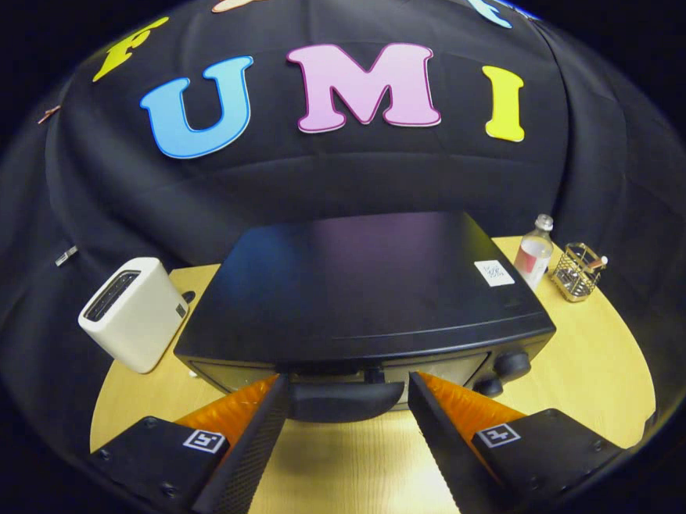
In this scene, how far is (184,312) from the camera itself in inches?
17.10

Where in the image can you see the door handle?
(345, 399)

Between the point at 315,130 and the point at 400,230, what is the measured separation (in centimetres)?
48.0

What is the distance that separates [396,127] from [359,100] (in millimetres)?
131

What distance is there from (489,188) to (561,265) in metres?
0.398

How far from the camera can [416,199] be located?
28.63 inches

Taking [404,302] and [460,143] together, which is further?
[460,143]

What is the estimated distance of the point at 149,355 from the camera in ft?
1.055

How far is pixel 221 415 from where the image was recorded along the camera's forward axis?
83 mm

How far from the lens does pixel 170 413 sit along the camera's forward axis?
0.245m

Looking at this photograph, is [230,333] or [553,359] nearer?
[230,333]

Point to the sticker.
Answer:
(493, 273)

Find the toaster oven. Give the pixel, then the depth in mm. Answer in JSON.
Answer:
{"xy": [361, 290], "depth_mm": 198}

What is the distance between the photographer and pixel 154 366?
0.326 meters

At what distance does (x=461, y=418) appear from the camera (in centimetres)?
7.9

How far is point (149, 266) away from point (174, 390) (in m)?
0.242

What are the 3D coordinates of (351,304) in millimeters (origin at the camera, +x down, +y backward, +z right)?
(40, -185, 6)

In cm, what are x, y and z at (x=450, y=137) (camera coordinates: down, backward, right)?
(-39.4, -60.8, 29.8)

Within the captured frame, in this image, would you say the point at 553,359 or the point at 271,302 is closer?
the point at 271,302

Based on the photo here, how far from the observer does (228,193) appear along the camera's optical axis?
0.661 m
